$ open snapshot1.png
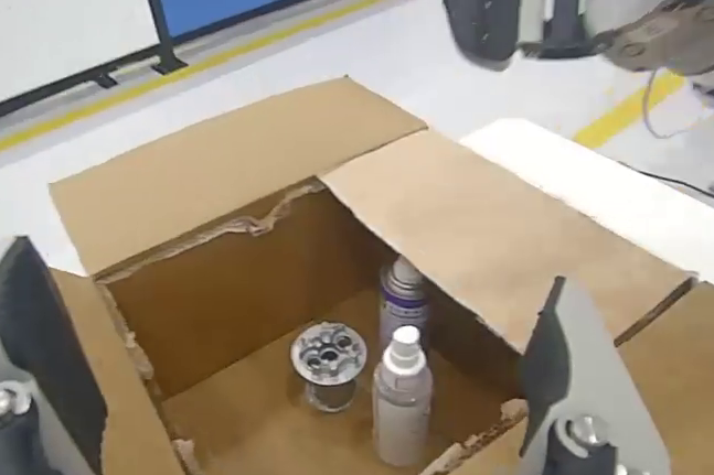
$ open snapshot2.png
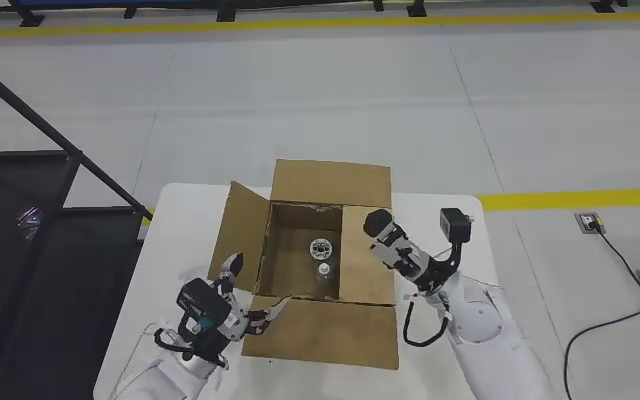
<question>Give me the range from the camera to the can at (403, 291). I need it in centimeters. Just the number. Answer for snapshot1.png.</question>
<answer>39.2</answer>
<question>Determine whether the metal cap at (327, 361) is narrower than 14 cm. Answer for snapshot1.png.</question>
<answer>yes</answer>
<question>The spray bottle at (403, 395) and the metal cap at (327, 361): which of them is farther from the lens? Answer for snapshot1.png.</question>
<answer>metal cap</answer>
